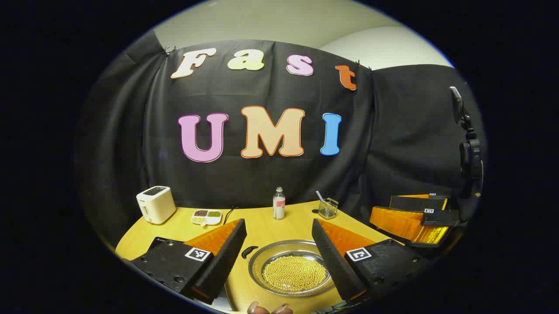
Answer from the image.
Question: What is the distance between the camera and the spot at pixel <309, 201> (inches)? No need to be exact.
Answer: about 34 inches

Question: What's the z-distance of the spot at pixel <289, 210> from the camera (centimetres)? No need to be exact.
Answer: about 74 centimetres

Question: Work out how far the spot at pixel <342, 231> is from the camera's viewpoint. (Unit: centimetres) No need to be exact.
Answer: about 11 centimetres

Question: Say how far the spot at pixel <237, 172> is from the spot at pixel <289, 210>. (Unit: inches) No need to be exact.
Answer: about 15 inches

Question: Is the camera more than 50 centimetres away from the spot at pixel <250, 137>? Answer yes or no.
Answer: yes

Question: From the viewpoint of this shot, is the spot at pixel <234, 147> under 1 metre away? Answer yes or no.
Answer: yes

